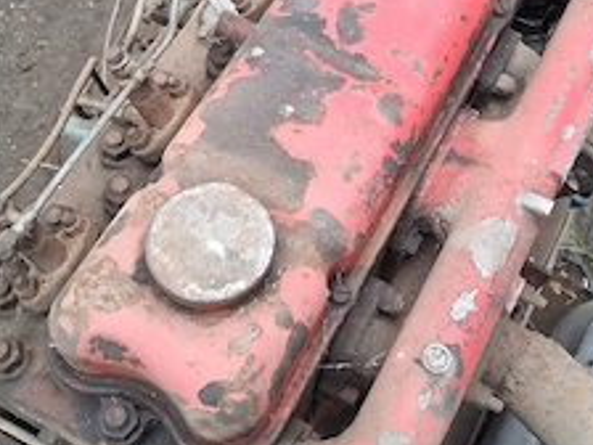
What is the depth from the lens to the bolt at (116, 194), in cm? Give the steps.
Edges: (129, 178), (105, 210)
Real size parallel to the image plane: about 2.4 cm
Size in the image = sqrt((129 - 105)^2 + (210 - 178)^2) = 40 px
Focal length: about 830 px
Depth = focal length * real size / size in the image = 830 * 2.4 / 40 = 49.8 cm
